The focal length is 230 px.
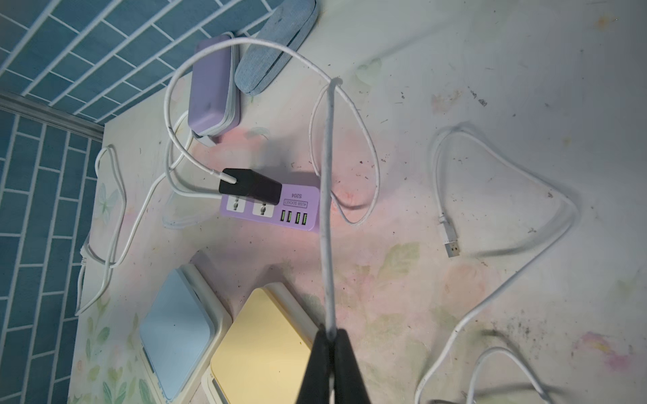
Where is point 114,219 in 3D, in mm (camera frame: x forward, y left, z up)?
(519, 485, -21)

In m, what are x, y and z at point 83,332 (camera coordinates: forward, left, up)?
(0.506, 0.543, -0.254)

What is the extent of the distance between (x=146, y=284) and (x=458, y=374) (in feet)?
1.68

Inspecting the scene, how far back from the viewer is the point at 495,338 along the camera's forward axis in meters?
0.20

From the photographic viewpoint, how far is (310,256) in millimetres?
287

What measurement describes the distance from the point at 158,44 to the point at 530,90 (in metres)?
0.57

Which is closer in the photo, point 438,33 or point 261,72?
point 438,33

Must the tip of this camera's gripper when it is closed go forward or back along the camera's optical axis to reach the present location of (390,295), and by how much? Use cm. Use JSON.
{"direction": "forward", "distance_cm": 14.5}

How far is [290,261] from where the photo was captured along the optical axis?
0.30 meters

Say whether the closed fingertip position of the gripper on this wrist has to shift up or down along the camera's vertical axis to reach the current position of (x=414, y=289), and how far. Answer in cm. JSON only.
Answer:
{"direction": "down", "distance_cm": 2.5}

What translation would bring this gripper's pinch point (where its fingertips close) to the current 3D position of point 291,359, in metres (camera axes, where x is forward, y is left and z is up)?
(0.144, 0.037, -0.097)

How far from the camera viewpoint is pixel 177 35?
1.326ft

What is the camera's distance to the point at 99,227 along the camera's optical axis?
1.792 feet

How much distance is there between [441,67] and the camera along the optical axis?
254mm

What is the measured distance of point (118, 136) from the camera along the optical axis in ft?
1.88

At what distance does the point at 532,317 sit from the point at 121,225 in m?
0.70

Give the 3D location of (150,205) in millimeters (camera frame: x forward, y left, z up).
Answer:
(464, 360, 8)

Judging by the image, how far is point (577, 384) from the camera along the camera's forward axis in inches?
6.81

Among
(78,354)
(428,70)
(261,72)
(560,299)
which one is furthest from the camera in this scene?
(78,354)

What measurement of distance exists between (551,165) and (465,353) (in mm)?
173

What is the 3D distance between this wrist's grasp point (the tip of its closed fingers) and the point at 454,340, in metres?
0.18

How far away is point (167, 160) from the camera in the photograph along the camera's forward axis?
45.7 centimetres

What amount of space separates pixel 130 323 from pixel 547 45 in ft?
2.34

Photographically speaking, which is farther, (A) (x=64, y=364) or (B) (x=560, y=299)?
(A) (x=64, y=364)

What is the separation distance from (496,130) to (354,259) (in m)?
0.19

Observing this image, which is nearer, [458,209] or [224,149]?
[458,209]

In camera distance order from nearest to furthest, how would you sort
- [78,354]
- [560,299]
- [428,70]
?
[560,299], [428,70], [78,354]
